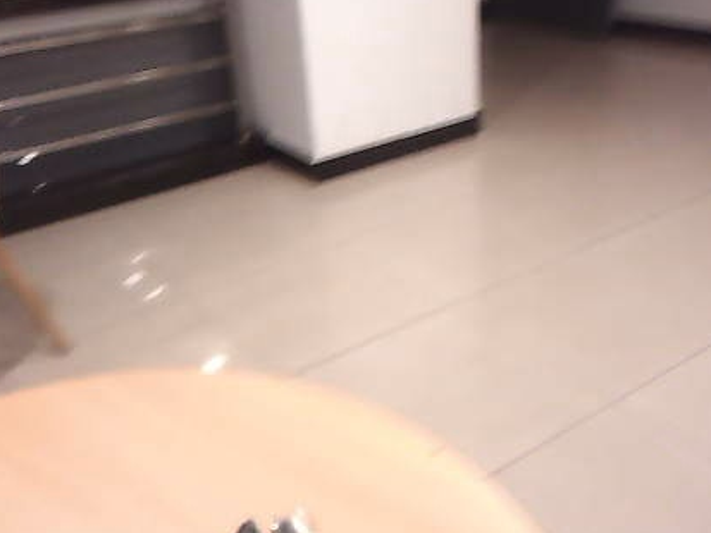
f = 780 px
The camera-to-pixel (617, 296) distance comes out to 2.33 m.
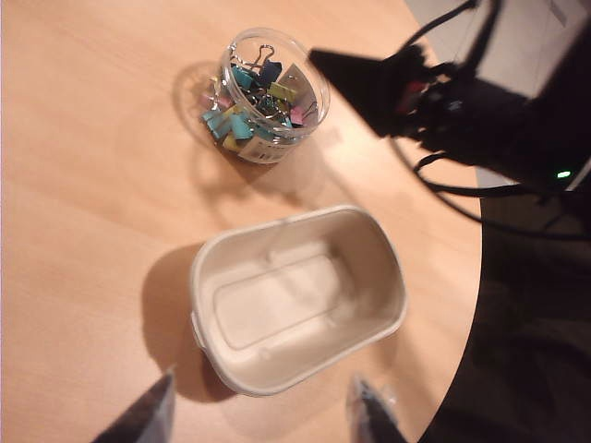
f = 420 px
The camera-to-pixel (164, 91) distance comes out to 0.36 m.
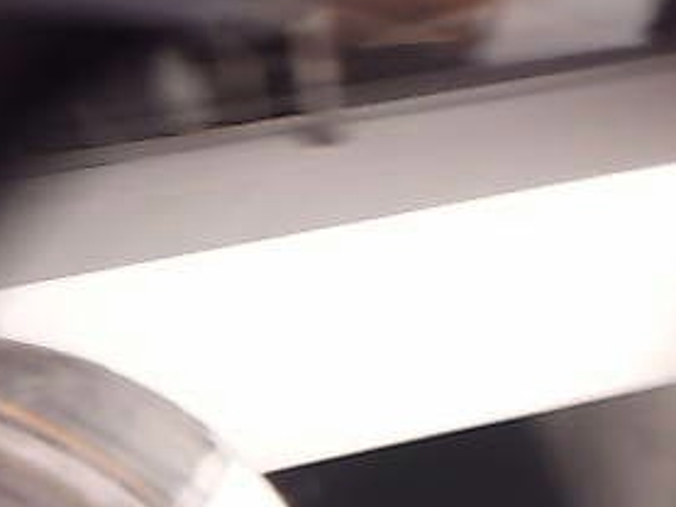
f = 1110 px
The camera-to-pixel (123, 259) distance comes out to 3.05 m.
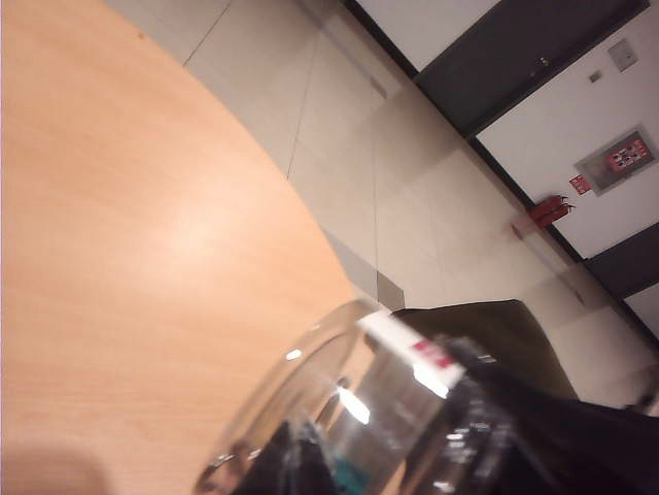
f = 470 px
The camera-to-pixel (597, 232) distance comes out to 4.39 m.
